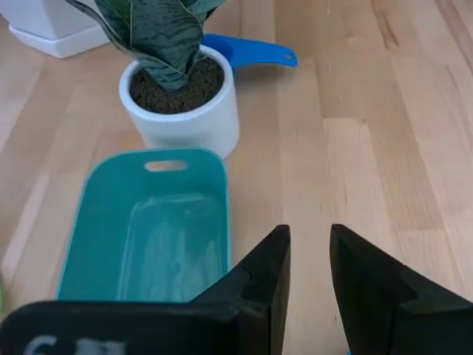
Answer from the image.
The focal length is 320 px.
Operator: Seen from the wrist camera, if the arm fetches the spiky green plant and brings it back to the gripper's starting point, is the trip out a move to the left?
Robot: yes
Operator: Sorting the image centre and the spiky green plant by x descending, which comes first, the centre or the object?
Robot: the centre
Operator: Does reaching the handle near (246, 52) with the camera take a longer move than reaching the spiky green plant?
Robot: yes
